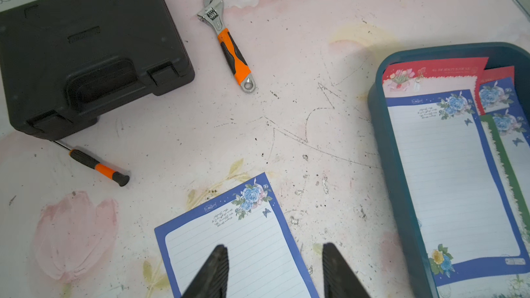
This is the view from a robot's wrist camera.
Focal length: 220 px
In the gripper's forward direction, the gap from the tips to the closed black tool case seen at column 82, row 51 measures 25.5 cm.
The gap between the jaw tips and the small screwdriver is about 33.4 cm.
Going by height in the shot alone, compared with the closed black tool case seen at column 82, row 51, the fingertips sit lower.
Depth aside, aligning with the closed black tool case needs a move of 26.6 cm to the left and 4.5 cm up.
